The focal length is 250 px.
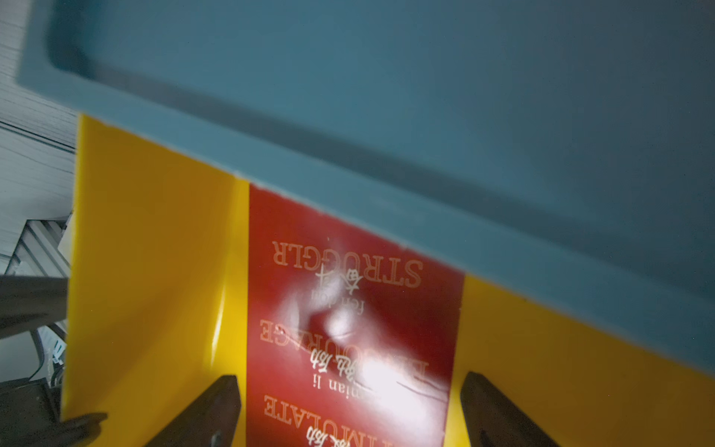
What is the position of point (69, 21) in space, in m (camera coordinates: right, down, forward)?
(-0.060, -0.043, 0.053)

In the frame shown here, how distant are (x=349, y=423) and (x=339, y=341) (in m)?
0.03

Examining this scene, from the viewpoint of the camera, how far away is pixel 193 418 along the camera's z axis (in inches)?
2.76

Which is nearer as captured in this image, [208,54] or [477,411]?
[208,54]

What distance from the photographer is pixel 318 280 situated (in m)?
0.10

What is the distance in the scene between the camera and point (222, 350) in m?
0.11

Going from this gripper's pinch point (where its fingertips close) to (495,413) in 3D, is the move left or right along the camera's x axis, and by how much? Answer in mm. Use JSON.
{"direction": "right", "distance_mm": 41}

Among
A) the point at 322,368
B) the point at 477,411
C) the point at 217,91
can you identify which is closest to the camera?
the point at 217,91

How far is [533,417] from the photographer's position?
84mm

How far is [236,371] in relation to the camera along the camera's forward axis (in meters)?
0.11

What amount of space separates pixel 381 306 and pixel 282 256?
0.04 m

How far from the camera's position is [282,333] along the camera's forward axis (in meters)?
0.10

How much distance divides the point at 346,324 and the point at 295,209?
46 millimetres

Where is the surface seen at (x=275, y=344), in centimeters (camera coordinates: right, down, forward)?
(-3.2, 4.2, 10.4)

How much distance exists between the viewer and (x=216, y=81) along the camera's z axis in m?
0.05

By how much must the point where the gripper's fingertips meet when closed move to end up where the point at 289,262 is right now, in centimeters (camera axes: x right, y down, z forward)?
(-2.6, -4.1, 0.6)

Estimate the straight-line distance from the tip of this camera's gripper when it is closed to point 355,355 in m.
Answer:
0.008

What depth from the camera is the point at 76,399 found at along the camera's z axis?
7.5cm

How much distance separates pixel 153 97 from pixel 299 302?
0.07 metres

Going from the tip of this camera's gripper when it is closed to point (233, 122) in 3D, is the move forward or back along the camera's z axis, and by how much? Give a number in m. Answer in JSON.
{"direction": "back", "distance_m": 0.049}

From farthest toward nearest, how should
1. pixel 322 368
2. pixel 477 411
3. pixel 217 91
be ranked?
pixel 322 368 > pixel 477 411 > pixel 217 91

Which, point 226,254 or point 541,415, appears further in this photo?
point 226,254

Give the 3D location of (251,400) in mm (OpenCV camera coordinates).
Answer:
(-45, 67, 110)

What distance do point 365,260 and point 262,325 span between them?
5.1cm

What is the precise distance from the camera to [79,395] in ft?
0.25

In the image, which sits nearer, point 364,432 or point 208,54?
point 208,54

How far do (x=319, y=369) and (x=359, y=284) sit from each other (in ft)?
0.12
